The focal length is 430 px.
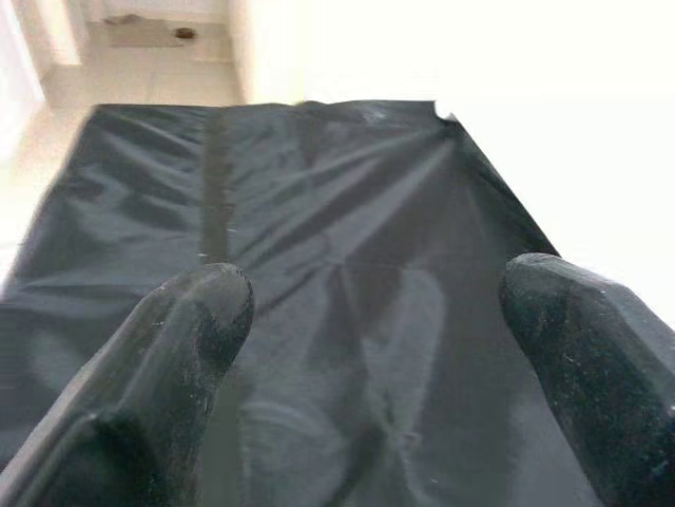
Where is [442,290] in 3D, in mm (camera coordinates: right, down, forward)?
(64, 26, 267)

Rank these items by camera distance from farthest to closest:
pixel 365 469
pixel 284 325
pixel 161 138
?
pixel 161 138 → pixel 284 325 → pixel 365 469

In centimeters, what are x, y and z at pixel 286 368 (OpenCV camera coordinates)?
(-2.7, 6.0, 21.7)

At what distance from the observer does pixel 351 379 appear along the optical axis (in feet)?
0.706

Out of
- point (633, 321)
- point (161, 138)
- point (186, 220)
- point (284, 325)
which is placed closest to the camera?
point (633, 321)

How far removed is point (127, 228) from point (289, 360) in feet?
0.499

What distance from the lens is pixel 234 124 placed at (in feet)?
1.300

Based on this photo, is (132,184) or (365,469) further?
(132,184)

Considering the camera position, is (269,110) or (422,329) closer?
(422,329)

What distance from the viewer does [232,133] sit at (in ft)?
1.267

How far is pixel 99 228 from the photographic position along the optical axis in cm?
28.2

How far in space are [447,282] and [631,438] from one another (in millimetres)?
213

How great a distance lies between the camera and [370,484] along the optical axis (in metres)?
0.179

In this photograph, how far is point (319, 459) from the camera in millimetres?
184

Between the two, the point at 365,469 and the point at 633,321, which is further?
the point at 365,469

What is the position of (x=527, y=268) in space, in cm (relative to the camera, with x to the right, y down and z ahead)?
(4.0, 0.4, 9.1)

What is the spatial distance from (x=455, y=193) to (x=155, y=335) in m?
0.311

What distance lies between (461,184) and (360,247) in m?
0.121

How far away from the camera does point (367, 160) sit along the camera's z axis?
0.366 meters

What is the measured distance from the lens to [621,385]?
2.48 inches

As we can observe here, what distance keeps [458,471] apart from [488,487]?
1.4 cm

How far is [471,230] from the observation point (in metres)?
0.314

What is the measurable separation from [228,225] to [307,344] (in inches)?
4.50
